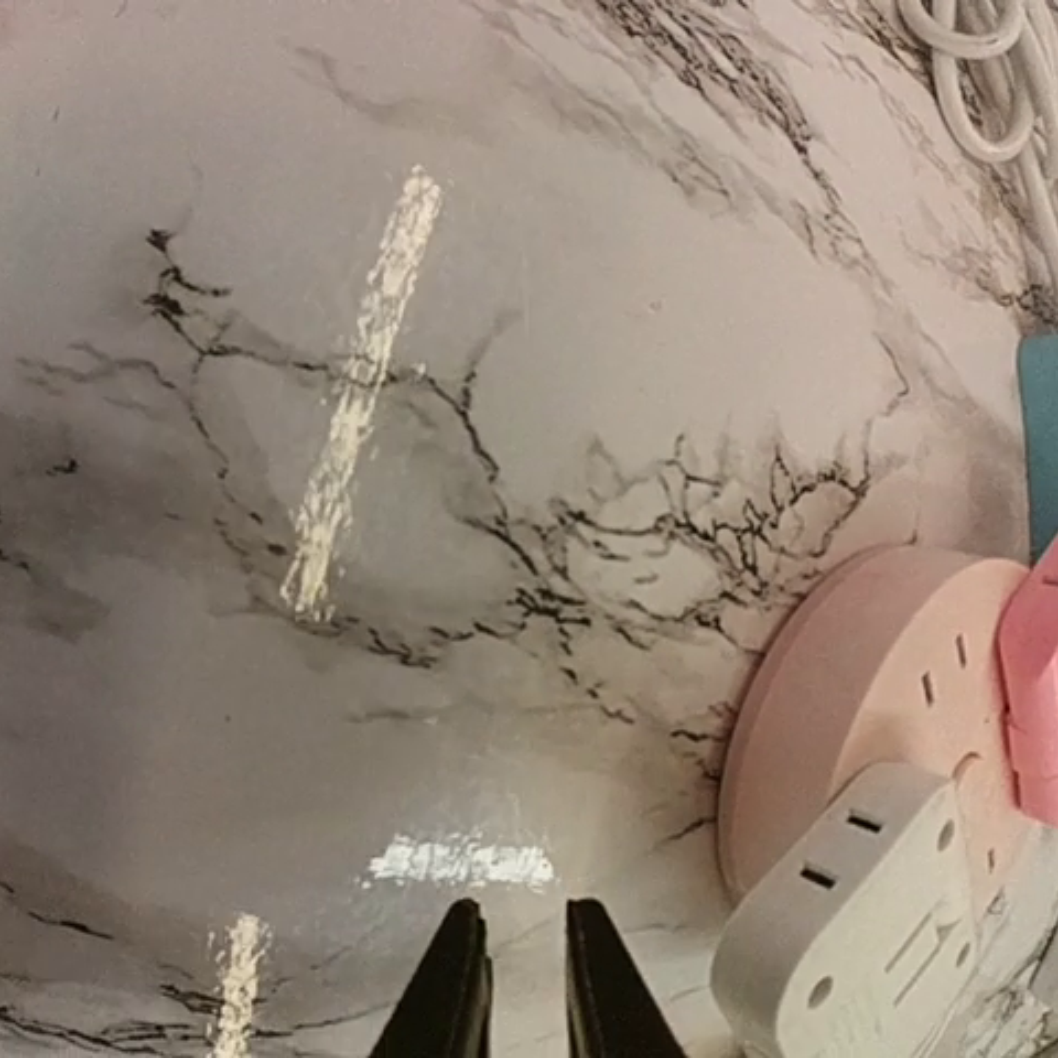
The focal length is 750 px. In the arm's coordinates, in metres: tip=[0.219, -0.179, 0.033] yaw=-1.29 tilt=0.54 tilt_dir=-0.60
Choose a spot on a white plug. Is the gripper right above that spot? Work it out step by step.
White plug: at (847, 957)
Going straight down, the gripper lands at: (455, 842)
Gap right in the image ~ 0.046 m
Gap up in the image ~ -0.013 m
Image right, in the arm's axes = (cos(yaw), sin(yaw)) = (cos(-1.29), sin(-1.29)) = (0.277, -0.961)
Image up, in the arm's axes = (-sin(yaw), cos(yaw)) = (0.961, 0.277)
Move = gap right * image right + gap up * image up = 0.046 * (0.277, -0.961) + (-0.013) * (0.961, 0.277) = (0.000, -0.048) m
New position = tip + move = (0.219, -0.179) + (0.000, -0.048) = (0.219, -0.227) m
Distance to move = sqrt(0.000**2 + (-0.048)**2) = 0.048 m
Lined up (within 0.02 m)? 0.048 >= 0.02, so no
